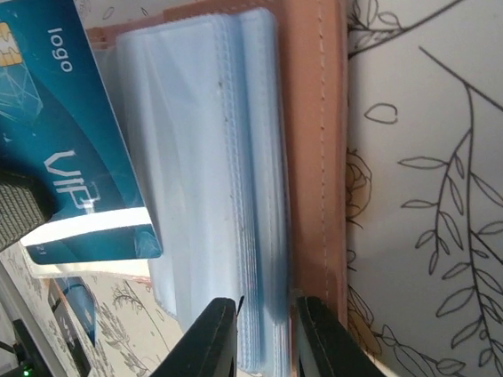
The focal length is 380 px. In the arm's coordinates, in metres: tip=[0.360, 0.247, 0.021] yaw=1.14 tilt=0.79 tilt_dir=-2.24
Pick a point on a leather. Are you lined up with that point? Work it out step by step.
Leather: pixel (318, 124)
Going straight down, the gripper lands at: (274, 314)
Gap right in the image ≈ 0.010 m
Gap up in the image ≈ 0.048 m
Image right, in the arm's axes = (cos(yaw), sin(yaw)) = (cos(1.14), sin(1.14)) = (0.418, 0.909)
Image up, in the arm's axes = (-sin(yaw), cos(yaw)) = (-0.909, 0.418)
Move = gap right × image right + gap up × image up = 0.010 × (0.418, 0.909) + 0.048 × (-0.909, 0.418) = (-0.039, 0.029) m
Target = tip + move = (0.360, 0.247) + (-0.039, 0.029) = (0.321, 0.276) m
Length of the move = √((-0.039)² + 0.029²) = 0.049 m
Lined up (within 0.02 m)? 0.049 ≥ 0.02, so no
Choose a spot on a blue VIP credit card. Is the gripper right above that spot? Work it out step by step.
Blue VIP credit card: pixel (37, 134)
Going straight down, the gripper lands at: (274, 314)
Gap right in the image ≈ -0.073 m
Gap up in the image ≈ 0.042 m
Image right, in the arm's axes = (cos(yaw), sin(yaw)) = (cos(1.14), sin(1.14)) = (0.418, 0.909)
Image up, in the arm's axes = (-sin(yaw), cos(yaw)) = (-0.909, 0.418)
Move = gap right × image right + gap up × image up = -0.073 × (0.418, 0.909) + 0.042 × (-0.909, 0.418) = (-0.069, -0.049) m
Target = tip + move = (0.360, 0.247) + (-0.069, -0.049) = (0.291, 0.198) m
Length of the move = √((-0.069)² + (-0.049)²) = 0.085 m
Lined up (within 0.02 m)? 0.085 ≥ 0.02, so no
